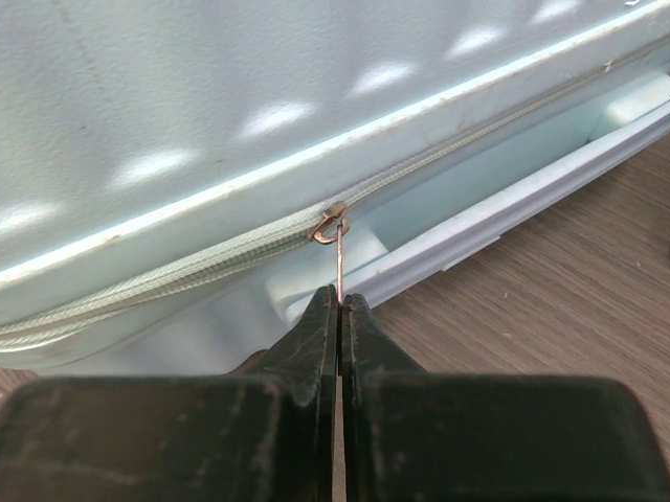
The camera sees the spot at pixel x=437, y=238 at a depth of 176 millimeters.
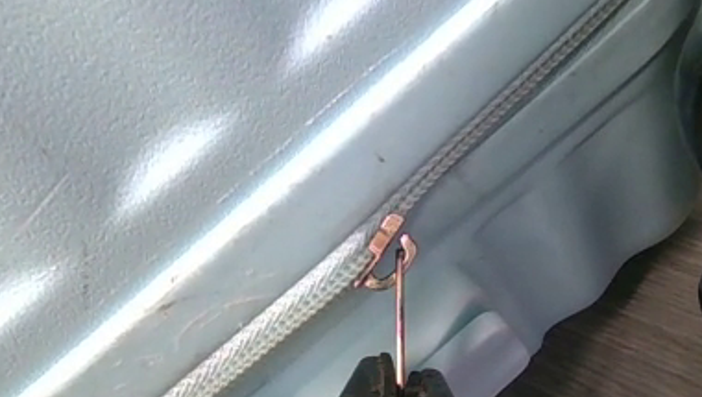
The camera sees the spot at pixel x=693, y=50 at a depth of 88 millimeters.
